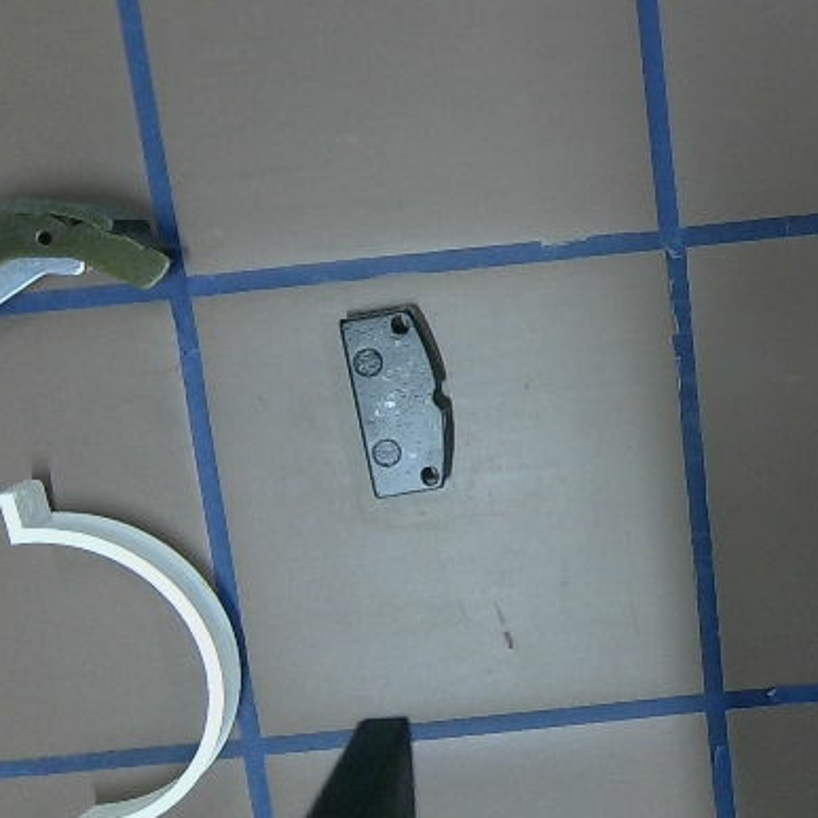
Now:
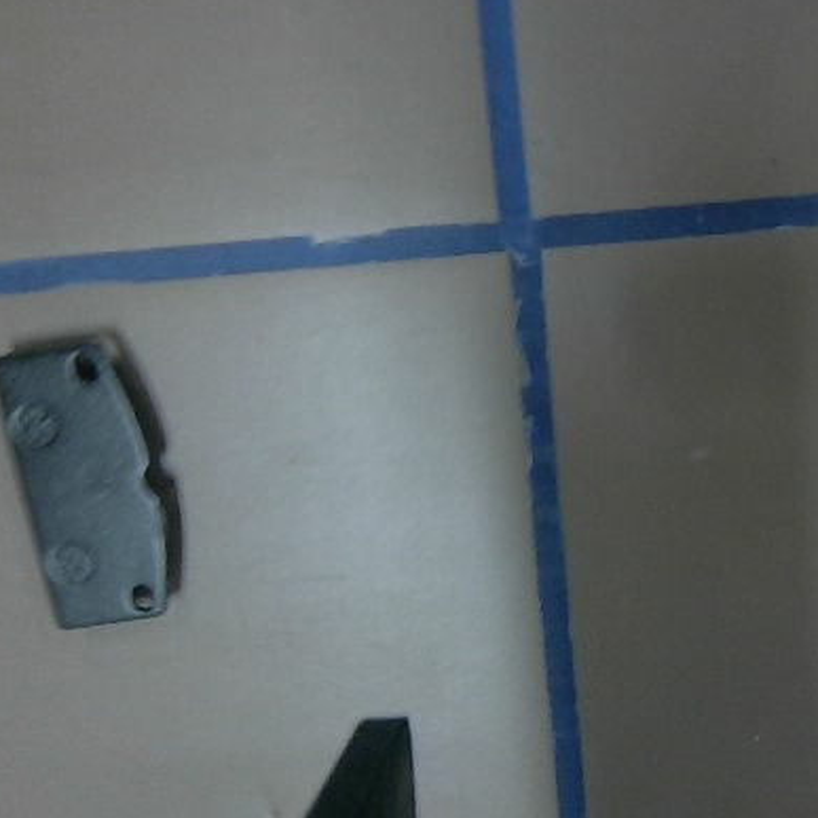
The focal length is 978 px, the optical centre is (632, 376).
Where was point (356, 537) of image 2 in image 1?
[564, 438]
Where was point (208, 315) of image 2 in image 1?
[475, 293]
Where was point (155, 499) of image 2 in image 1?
[438, 411]
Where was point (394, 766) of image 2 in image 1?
on the gripper
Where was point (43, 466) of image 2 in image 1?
[370, 388]
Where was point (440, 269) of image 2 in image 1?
[623, 260]
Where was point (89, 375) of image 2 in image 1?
[400, 330]
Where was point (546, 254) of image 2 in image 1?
[688, 250]
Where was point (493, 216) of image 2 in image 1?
[655, 226]
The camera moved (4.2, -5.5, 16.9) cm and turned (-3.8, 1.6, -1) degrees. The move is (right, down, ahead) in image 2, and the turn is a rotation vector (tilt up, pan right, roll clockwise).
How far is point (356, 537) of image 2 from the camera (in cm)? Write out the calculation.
Match in image 1: (564, 438)
Lens distortion: small
Without the rotation = (564, 438) rotated by (3.8, -1.6, 1) degrees = (536, 372)
Shift in x = 536 - 356 = 180 px
Pixels from centre = 536 - 632 = -96 px
Depth = (focal length · move right - pixels from centre · move ahead) / shift = (978 · 4.2 - (-96) · 16.9) / 180 = (4107.6 - (-1622.4)) / 180 = 5730 / 180 = 31.8 cm
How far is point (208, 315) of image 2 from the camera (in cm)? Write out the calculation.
Match in image 1: (475, 293)
Lens distortion: small
Without the rotation = (475, 293) rotated by (3.8, -1.6, 1) degrees = (448, 224)
Shift in x = 448 - 208 = 240 px
Pixels from centre = 448 - 632 = -184 px
Depth = (focal length · move right - pixels from centre · move ahead) / shift = (978 · 4.2 - (-184) · 16.9) / 240 = (4107.6 - (-3109.6)) / 240 = 7217.2 / 240 = 30.1 cm
